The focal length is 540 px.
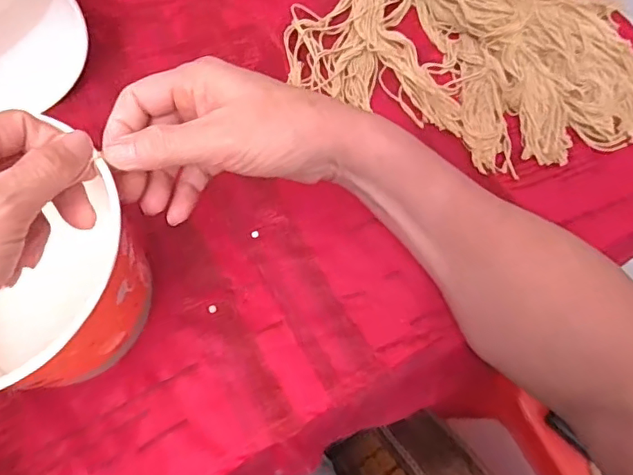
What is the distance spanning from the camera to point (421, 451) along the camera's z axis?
706 mm

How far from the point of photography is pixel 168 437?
0.38 m

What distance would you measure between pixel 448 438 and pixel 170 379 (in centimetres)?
43.4

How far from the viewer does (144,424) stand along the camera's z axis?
384mm

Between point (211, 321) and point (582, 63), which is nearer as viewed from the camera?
point (211, 321)

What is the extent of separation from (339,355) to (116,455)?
0.17 meters

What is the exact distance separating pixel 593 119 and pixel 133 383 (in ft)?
1.36

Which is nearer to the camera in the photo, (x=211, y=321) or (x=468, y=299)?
(x=468, y=299)

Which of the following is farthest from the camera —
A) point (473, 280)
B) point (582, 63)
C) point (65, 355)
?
point (582, 63)

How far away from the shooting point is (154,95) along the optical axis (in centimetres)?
31.1

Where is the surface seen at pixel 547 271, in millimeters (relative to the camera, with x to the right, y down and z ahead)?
(136, 19, 329)

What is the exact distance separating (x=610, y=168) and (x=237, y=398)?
1.155 feet

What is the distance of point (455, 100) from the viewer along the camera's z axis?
462mm

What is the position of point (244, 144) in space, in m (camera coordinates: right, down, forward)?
(-0.041, -0.053, 0.297)

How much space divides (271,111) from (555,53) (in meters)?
0.29

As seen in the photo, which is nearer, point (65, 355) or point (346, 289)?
point (65, 355)

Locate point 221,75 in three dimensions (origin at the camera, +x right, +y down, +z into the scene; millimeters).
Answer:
(-55, -95, 301)

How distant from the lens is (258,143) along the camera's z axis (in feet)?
0.97

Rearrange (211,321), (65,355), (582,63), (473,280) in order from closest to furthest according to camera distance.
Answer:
(65,355), (473,280), (211,321), (582,63)

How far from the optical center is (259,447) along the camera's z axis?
1.244 ft

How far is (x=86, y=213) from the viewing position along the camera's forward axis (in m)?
0.30

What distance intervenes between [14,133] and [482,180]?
1.123ft

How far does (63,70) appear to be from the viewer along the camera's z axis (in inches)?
17.57
